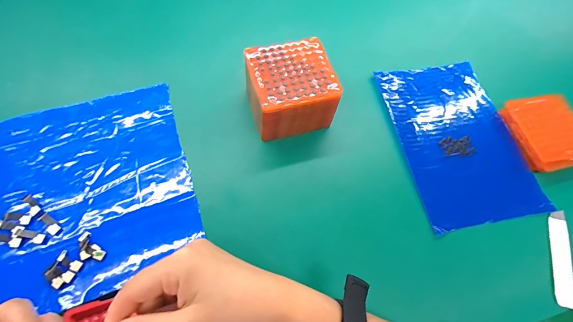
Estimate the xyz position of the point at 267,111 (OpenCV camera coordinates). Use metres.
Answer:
(-0.019, -0.050, 0.320)

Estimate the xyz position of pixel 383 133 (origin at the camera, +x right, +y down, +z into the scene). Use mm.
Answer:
(119, -34, 386)

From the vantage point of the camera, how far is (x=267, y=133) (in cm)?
36.0

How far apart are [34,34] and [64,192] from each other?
0.384 metres

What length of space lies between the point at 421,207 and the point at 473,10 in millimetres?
363

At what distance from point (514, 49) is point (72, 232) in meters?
0.620

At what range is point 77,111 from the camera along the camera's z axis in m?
0.376

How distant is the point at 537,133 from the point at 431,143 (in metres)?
0.122

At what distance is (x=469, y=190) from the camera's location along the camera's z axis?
0.360m

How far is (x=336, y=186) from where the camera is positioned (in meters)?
0.357

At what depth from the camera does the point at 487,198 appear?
35.6 centimetres

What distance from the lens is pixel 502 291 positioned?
0.313 metres

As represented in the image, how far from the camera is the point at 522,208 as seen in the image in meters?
0.349

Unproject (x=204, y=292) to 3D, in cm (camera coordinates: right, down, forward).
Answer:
(-5.1, 8.1, 19.6)

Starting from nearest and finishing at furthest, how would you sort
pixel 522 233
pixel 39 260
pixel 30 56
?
pixel 39 260 < pixel 522 233 < pixel 30 56

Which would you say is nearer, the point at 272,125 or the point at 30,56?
the point at 272,125

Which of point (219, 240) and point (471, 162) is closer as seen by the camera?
point (219, 240)

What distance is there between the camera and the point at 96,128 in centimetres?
36.7

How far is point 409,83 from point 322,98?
162 mm

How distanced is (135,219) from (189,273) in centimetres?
16.0

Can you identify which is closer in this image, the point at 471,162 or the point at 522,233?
the point at 522,233

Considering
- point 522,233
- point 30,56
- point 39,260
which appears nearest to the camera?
point 39,260

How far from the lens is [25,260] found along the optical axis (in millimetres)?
303
